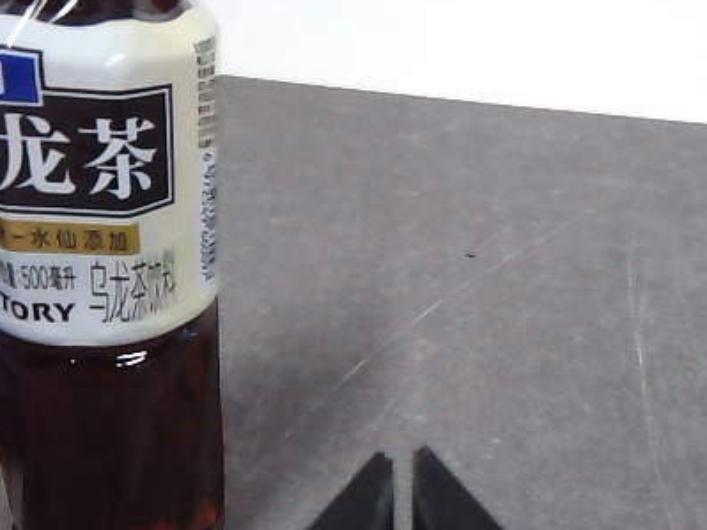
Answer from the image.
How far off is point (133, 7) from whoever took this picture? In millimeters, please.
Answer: 168 millimeters
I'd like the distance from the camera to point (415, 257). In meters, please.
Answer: 0.447 meters
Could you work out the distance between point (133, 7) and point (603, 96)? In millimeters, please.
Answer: 585 millimeters
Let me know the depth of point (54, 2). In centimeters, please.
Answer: 16.3 centimeters
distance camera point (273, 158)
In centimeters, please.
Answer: 55.3 centimeters
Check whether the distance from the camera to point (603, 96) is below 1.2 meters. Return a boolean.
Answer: true
